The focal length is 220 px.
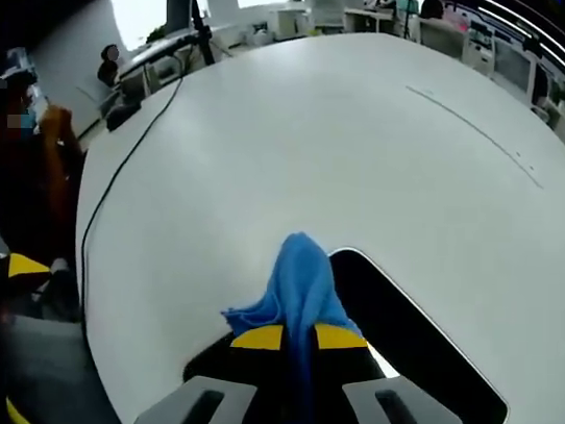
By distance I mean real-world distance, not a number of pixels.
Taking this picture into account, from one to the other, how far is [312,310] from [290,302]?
0.038 feet

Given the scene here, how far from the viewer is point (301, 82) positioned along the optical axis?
0.317 meters

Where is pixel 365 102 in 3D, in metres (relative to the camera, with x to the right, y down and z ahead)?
(0.113, -0.155, 0.265)

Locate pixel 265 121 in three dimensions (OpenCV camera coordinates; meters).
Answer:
(-0.021, -0.111, 0.253)

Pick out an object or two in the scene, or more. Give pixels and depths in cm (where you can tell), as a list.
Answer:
- mirror (416,342)
- cloth (298,284): 10.8 cm

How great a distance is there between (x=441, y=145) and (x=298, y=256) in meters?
0.228

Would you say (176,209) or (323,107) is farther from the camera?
(323,107)

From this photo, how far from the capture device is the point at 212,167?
0.707 ft

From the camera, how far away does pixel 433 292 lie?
120 millimetres

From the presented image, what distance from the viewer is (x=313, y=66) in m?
0.372

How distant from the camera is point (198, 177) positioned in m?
0.210

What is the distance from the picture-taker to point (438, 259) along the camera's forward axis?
5.21 inches

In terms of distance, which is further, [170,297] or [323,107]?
[323,107]

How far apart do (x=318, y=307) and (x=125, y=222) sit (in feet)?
0.690

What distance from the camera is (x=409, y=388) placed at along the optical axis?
4.6 centimetres

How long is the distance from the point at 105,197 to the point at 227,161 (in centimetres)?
18.2

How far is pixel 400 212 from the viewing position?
160 millimetres

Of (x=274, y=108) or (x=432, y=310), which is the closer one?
(x=432, y=310)
